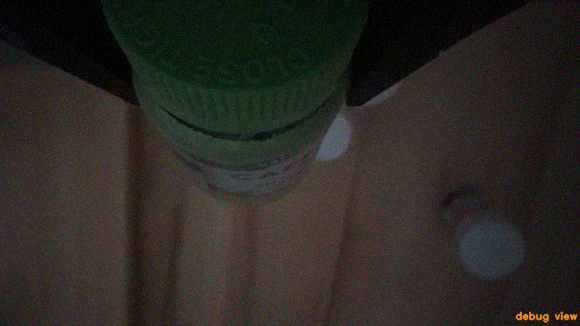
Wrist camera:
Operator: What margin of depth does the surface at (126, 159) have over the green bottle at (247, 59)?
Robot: Close to 26.6 centimeters.
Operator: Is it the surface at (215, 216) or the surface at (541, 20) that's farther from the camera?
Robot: The surface at (215, 216) is further.
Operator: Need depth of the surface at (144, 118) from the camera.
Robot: The surface at (144, 118) sits about 35.8 centimeters away.
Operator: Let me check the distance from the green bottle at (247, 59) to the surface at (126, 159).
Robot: Straight line: 29.2 centimeters.
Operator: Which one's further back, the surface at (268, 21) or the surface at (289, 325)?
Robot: The surface at (289, 325) is more distant.
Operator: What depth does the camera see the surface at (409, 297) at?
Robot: Approximately 36.0 centimeters.
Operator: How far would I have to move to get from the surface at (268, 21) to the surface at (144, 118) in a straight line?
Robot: About 31.7 centimeters, straight-line.
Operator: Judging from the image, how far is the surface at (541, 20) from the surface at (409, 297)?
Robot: Best guess: 23.4 centimeters.
